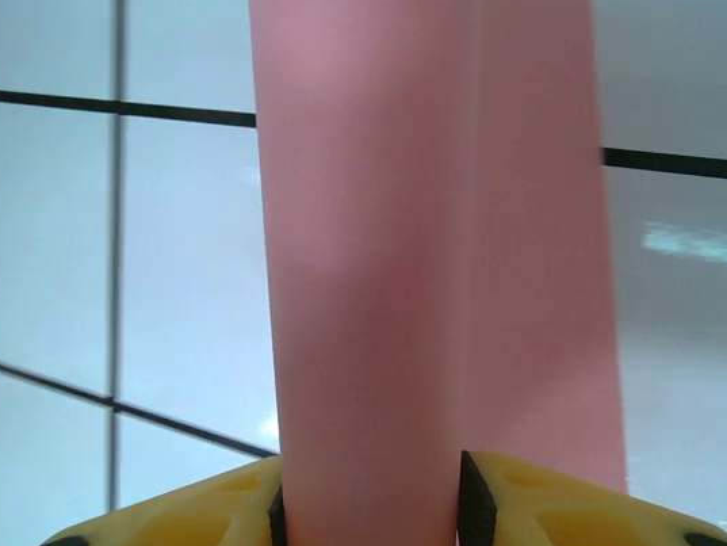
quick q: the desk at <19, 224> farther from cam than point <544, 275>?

yes

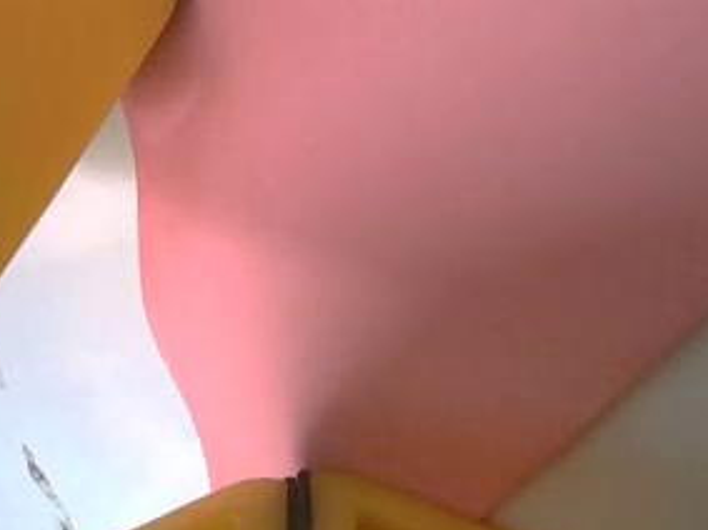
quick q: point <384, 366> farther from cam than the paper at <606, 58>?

yes

